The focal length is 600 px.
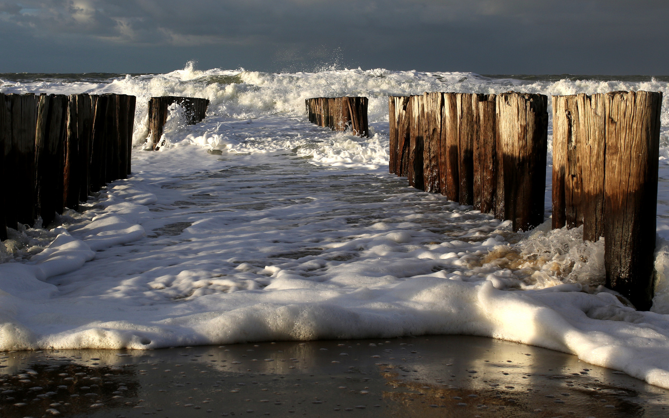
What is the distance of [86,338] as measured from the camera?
9.24 feet

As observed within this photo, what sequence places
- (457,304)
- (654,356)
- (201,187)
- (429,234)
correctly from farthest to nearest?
1. (201,187)
2. (429,234)
3. (457,304)
4. (654,356)

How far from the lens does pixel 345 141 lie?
39.0 feet

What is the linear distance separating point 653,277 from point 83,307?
318 centimetres

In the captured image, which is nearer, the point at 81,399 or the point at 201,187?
the point at 81,399

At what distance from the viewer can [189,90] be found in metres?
24.0

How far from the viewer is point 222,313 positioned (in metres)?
3.09

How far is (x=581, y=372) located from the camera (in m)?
2.57

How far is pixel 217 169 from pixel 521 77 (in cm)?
3325

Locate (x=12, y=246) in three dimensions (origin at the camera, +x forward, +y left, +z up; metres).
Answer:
(4.22, 2.26, -0.26)

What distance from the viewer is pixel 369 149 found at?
35.6 ft

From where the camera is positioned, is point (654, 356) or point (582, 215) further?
point (582, 215)

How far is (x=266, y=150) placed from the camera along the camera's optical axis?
39.0 feet

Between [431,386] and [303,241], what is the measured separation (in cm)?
256

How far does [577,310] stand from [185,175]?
6.72 meters

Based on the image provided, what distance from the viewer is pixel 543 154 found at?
4618 mm

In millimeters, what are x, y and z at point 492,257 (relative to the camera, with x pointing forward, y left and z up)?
(4139, -1084, -335)

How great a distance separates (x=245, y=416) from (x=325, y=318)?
0.97 meters

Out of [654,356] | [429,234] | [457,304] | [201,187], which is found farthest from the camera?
[201,187]

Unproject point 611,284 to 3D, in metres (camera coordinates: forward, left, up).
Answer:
(3.45, -1.59, -0.43)

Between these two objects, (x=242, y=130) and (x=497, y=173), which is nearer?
(x=497, y=173)

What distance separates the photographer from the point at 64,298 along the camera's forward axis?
3.48m

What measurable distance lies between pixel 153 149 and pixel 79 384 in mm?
10111
